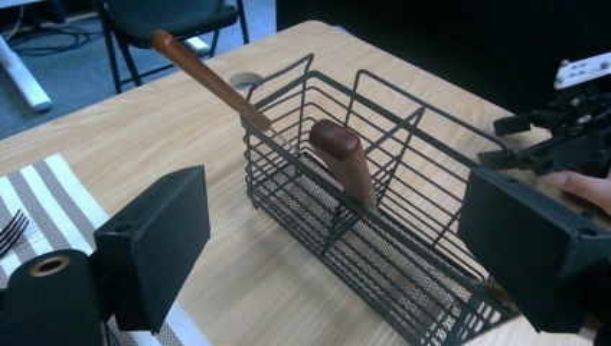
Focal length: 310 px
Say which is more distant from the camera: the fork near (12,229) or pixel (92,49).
Pixel (92,49)
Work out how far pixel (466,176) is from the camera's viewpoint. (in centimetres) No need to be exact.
Around 38 centimetres
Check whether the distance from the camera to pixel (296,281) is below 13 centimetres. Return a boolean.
False
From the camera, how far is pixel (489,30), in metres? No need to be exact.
Around 1.09 metres
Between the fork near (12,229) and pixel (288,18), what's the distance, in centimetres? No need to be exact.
Around 141 centimetres
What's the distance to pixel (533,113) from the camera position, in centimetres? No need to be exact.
Around 39 centimetres
